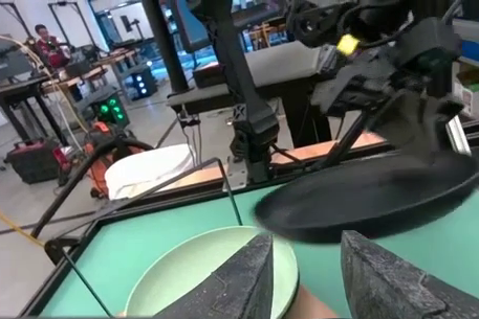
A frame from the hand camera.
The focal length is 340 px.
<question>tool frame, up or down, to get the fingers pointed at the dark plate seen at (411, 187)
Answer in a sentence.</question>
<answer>Move the gripper down.</answer>
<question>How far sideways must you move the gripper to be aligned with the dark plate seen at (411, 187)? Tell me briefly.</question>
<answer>Estimate: 11.0 centimetres right.</answer>
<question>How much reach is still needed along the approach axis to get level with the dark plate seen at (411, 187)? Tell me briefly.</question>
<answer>19.9 centimetres.</answer>
